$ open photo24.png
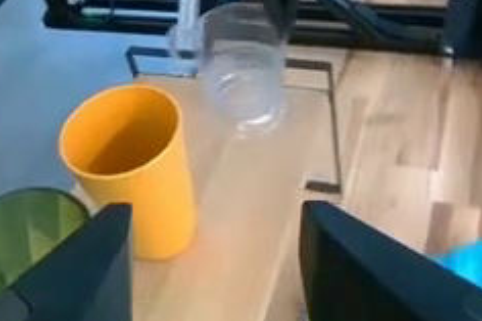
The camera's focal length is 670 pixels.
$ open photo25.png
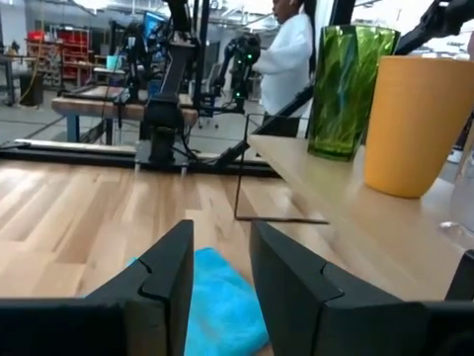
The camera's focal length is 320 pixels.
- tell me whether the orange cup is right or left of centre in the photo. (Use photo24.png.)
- left
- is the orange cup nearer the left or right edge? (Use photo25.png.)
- right
